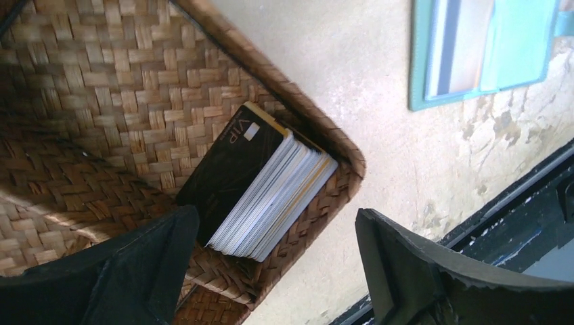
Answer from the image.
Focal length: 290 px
Question: to line up with the card holder near <483, 40>, should the gripper go left or right?
Answer: Right.

Question: For the basket near <128, 82>, the stationary target, which direction must the card holder near <483, 40> be moved horizontally in the image?
Answer: Left.

